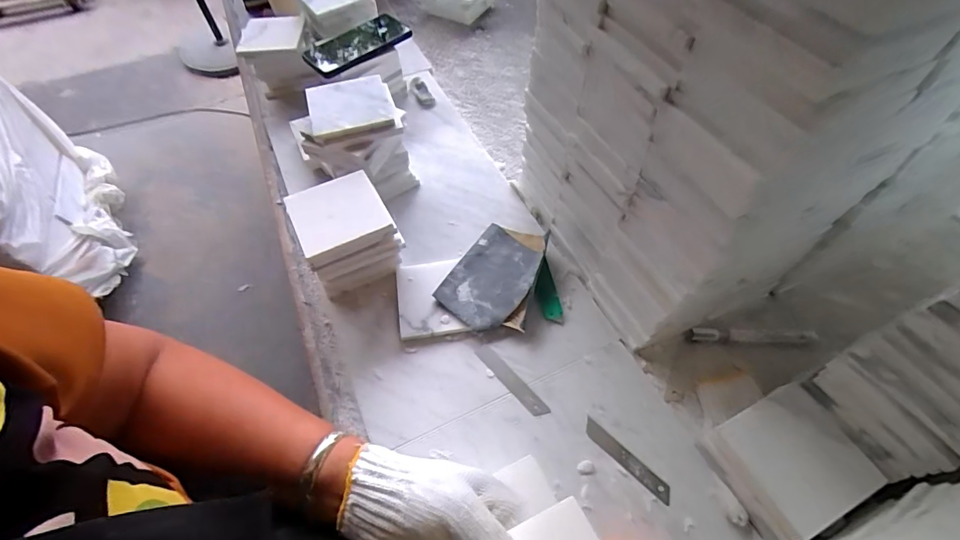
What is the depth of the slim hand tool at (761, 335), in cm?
53.2
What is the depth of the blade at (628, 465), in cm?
45.7
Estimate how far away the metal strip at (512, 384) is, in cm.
50.6
